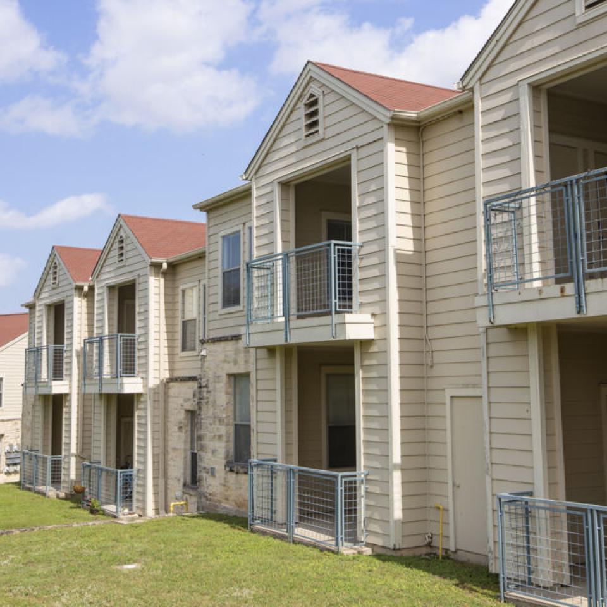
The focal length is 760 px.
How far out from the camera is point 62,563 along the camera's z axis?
1064 cm

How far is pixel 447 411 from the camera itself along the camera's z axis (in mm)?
10484

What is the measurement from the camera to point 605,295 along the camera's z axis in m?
7.35

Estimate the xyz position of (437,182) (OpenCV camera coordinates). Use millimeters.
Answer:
(1923, -1741, 10914)

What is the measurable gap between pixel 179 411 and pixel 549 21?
13440mm

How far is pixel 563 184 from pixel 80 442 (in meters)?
19.7

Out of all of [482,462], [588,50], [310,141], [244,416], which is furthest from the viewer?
[244,416]

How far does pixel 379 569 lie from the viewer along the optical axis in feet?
31.3

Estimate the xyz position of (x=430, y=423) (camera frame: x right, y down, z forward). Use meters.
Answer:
(1.80, 1.71, 10.78)

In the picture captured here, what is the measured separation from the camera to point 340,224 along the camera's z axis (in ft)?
49.4

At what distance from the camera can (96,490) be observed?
70.8ft

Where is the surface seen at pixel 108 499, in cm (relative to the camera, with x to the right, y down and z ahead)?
(-556, 560, 2164)

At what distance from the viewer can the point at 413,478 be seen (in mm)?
10609

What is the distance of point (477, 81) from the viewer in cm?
962

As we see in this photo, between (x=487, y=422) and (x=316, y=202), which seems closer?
(x=487, y=422)

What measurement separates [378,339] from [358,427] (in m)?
1.34

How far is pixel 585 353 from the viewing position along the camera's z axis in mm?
10391

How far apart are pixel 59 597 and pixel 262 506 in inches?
200

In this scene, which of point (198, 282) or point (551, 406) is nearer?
point (551, 406)

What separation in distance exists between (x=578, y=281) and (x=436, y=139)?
13.6ft

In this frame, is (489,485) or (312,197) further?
(312,197)

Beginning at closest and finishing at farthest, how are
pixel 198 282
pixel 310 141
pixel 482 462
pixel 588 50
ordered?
pixel 588 50
pixel 482 462
pixel 310 141
pixel 198 282

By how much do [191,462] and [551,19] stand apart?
533 inches
